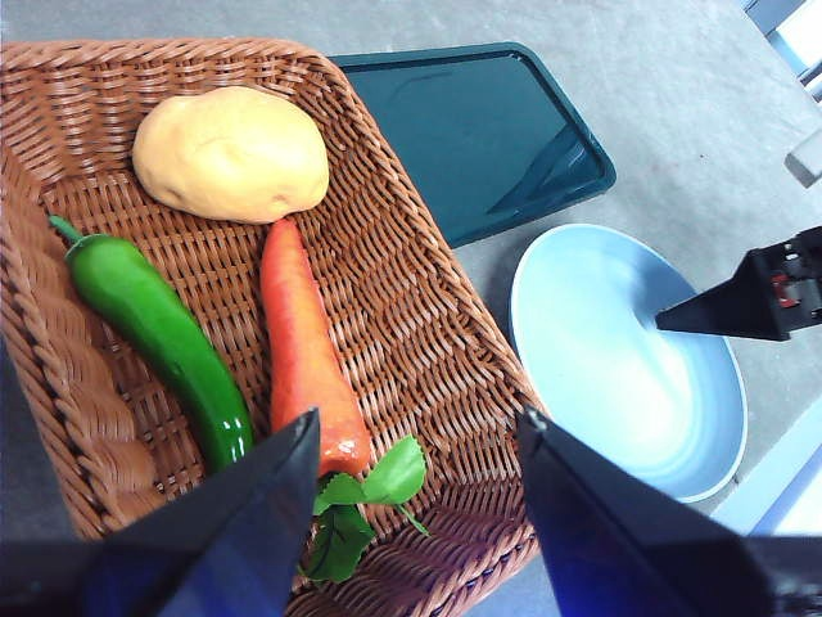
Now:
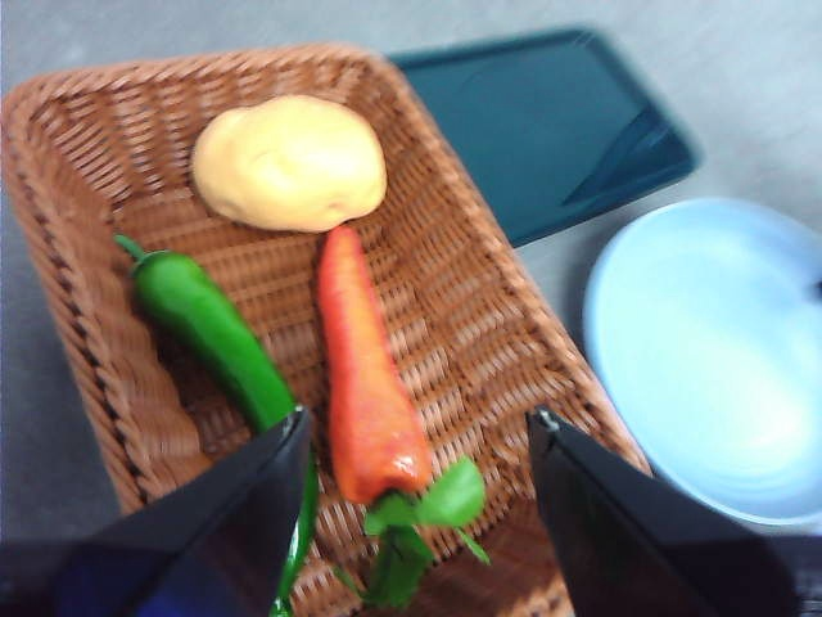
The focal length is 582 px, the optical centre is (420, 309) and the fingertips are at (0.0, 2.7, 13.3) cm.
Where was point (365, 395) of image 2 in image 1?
[309, 382]
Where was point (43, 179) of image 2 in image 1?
out of view
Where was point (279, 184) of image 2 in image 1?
[225, 173]
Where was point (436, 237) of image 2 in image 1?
[375, 235]
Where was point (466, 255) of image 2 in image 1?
[404, 253]
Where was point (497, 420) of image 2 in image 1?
[431, 411]
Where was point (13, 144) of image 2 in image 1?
out of view
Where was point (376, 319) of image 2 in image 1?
[319, 310]
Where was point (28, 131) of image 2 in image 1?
out of view
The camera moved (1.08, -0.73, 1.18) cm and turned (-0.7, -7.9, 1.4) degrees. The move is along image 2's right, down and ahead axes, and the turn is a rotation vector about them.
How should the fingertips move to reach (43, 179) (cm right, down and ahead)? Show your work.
Same point in image 1: out of view, so can't triangulate
Estimated depth ≈ 23.6 cm
Right of the camera = (x − centre x) × depth ÷ focal length = (43 − 420) × 23.6 ÷ 582 = -15.3 cm
Down from the camera = (y − centre y) × depth ÷ focal length = (179 − 309) × 23.6 ÷ 582 = -5.3 cm
Offset = (right, down, depth) − fingertips = (-15.3, -5.3, 23.6) − (0.0, 2.7, 13.3) = (-15.3, -8.0, 10.3) cm
Between the fingers? no
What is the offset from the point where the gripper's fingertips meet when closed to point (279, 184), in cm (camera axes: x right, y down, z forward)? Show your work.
Same point in image 1: (225, 173)
Lens distortion: small
Without the rotation = (225, 173) rotated by (0.7, 7.9, -1.4) degrees = (307, 174)
Shift in x = 307 − 279 = 28 px
Pixels from centre = 307 − 420 = -113 px
Depth = (focal length × move right − pixels from centre × move ahead) ÷ shift = (582 × 1.08 − (-113) × 1.18) ÷ 28 = (628.56 − (-133.34)) ÷ 28 = 761.9 ÷ 28 = 27.2 cm
Right of the camera = (x − centre x) × depth ÷ focal length = (279 − 420) × 27.2 ÷ 582 = -6.6 cm
Down from the camera = (y − centre y) × depth ÷ focal length = (184 − 309) × 27.2 ÷ 582 = -5.8 cm
Offset = (right, down, depth) − fingertips = (-6.6, -5.8, 27.2) − (0.0, 2.7, 13.3) = (-6.6, -8.5, 13.9) cm
Between the fingers? no
